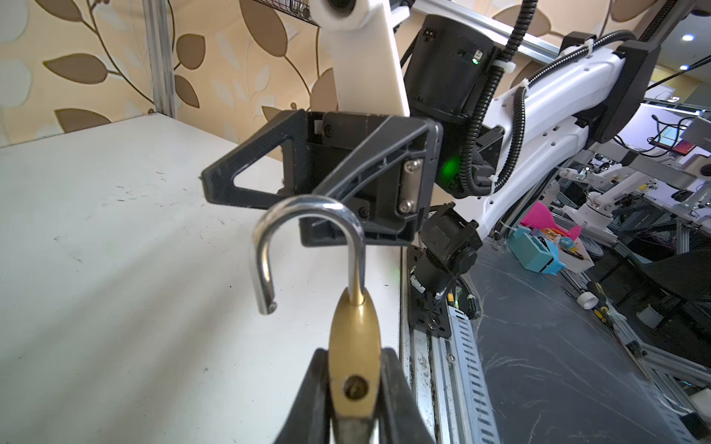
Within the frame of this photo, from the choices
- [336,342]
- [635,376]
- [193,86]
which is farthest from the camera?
[193,86]

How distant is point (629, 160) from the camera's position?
53.2 centimetres

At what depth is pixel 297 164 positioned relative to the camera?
0.163 metres

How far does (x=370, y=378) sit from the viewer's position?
0.071m

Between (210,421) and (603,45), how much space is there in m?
0.589

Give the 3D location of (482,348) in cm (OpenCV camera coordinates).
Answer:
(20.6, 19.1, 39.9)

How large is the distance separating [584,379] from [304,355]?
0.473 meters

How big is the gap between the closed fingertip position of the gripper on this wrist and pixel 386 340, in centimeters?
29.1

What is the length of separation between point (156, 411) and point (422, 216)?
0.954 feet

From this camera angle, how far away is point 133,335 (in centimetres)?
26.6

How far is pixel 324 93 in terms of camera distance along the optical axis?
0.629m

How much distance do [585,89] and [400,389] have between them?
0.386m

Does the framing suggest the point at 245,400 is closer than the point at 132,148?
Yes

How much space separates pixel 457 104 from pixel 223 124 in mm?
718

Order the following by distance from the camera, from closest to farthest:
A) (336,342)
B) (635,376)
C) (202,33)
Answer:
(336,342) < (635,376) < (202,33)

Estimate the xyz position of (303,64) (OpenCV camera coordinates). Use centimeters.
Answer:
(-12.4, -36.2, 60.5)

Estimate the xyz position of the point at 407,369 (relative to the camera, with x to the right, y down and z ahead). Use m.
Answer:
(0.072, 0.186, 0.335)

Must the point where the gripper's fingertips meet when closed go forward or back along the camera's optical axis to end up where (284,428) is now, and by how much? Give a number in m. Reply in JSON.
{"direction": "back", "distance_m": 0.034}

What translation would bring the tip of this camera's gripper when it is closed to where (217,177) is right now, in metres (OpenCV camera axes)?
(-0.065, -0.071, 0.023)

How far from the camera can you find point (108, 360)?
244 millimetres

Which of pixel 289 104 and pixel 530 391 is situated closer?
pixel 530 391

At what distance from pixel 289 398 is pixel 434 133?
0.935 ft

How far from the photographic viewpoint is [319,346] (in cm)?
32.1

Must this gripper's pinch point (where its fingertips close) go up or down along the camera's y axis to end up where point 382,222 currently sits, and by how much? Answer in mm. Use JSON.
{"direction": "up", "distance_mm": 50}

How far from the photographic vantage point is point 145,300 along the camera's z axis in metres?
0.297

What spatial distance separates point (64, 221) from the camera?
341 mm

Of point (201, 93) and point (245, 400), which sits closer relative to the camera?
point (245, 400)
